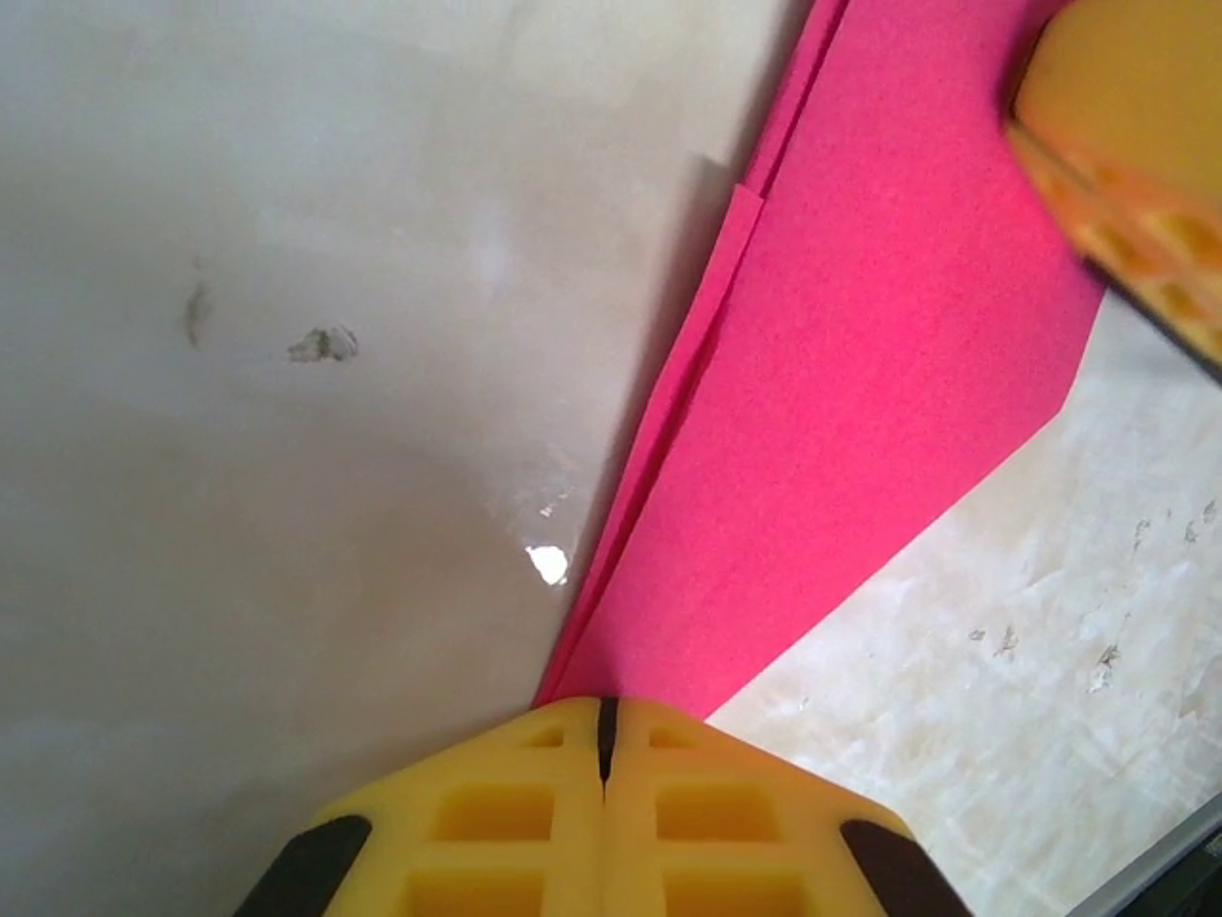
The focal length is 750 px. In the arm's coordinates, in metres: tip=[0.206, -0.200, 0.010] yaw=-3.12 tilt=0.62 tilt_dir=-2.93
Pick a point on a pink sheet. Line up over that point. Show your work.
Pink sheet: at (884, 333)
Going straight down, the gripper lands at: (595, 730)
Error right in the picture: about 0.047 m
Error up in the picture: about 0.047 m
Picture right, in the arm's axes = (cos(yaw), sin(yaw)) = (cos(-3.12), sin(-3.12)) = (-1.000, -0.022)
Picture up, in the arm's axes = (-sin(yaw), cos(yaw)) = (0.022, -1.000)
Move = error right * picture right + error up * picture up = 0.047 * (-1.000, -0.022) + 0.047 * (0.022, -1.000) = (-0.046, -0.048) m
New position = tip + move = (0.206, -0.200) + (-0.046, -0.048) = (0.160, -0.248) m
Length of the move = sqrt((-0.046)^2 + (-0.048)^2) = 0.066 m
Already lined up (within 0.02 m)? 0.066 >= 0.02, so no
